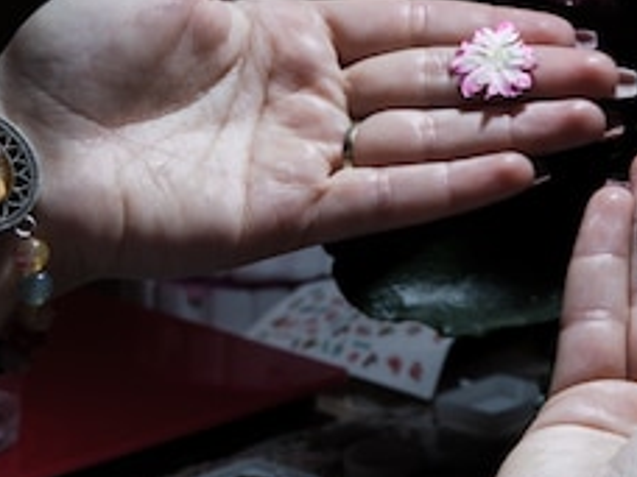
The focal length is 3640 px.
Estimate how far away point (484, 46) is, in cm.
108.1
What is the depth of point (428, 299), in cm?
108.2
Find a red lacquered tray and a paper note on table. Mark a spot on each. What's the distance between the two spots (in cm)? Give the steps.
Red lacquered tray: at (76, 414), depth ≈ 121.1 cm
Paper note on table: at (356, 338), depth ≈ 129.2 cm
Offset across the image ≈ 9.3 cm
Depth offset = 129.2 - 121.1 = 8.1 cm
Total distance = √(offset across the image² + depth offset²) = √(9.3² + 8.1²) = 12.3 cm
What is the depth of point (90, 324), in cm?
129.3
